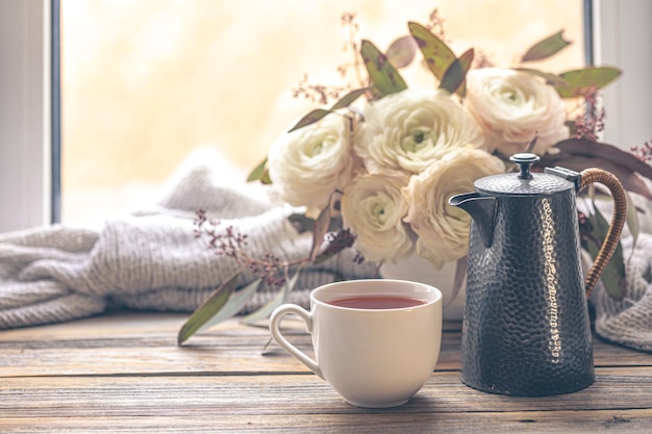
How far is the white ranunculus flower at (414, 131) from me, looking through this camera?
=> Around 98.6 centimeters
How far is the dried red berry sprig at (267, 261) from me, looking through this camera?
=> Around 104.8 centimeters
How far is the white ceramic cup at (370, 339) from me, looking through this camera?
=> Around 83.4 centimeters
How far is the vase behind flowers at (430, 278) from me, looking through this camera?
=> Around 102.1 centimeters
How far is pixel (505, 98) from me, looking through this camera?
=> Around 99.5 centimeters
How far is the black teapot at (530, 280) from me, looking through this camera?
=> Around 85.4 centimeters
